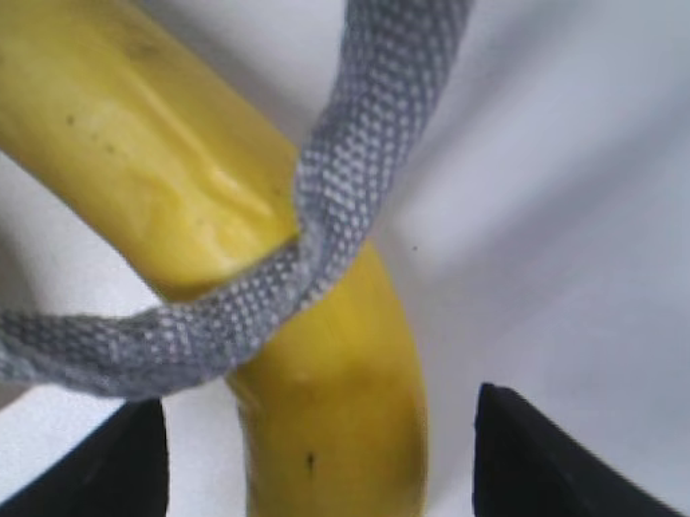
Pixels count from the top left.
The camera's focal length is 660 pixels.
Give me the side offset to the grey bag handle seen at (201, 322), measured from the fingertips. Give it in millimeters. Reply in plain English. The left/right gap between the gripper fingers and the grey bag handle seen at (201, 322) measures 19 mm to the left.
